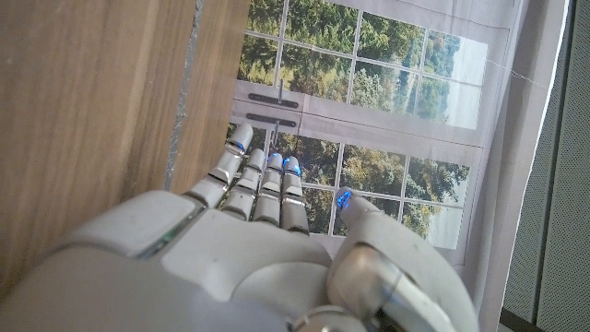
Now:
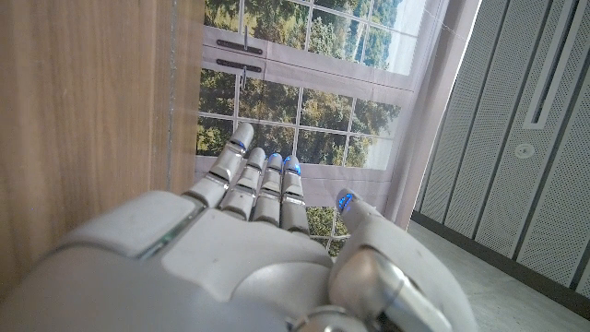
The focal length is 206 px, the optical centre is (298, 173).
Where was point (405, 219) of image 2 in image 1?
[491, 319]
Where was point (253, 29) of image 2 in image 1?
[290, 82]
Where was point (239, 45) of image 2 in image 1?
[272, 99]
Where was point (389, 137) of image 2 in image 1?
[457, 205]
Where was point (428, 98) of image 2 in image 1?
[505, 156]
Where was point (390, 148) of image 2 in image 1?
[459, 220]
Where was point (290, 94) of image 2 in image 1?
[329, 151]
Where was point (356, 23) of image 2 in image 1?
[406, 74]
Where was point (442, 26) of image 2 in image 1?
[513, 74]
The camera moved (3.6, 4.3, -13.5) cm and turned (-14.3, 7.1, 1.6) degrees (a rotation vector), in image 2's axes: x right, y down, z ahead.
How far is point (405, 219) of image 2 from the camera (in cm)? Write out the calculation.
Same point in image 1: (491, 319)
Lens distortion: small, but non-square pixels can throw off triangulation
Depth by eye ≈ 90.2 cm
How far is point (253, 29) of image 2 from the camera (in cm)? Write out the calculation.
Same point in image 1: (290, 82)
Lens distortion: small, but non-square pixels can throw off triangulation
Depth by eye ≈ 58.5 cm
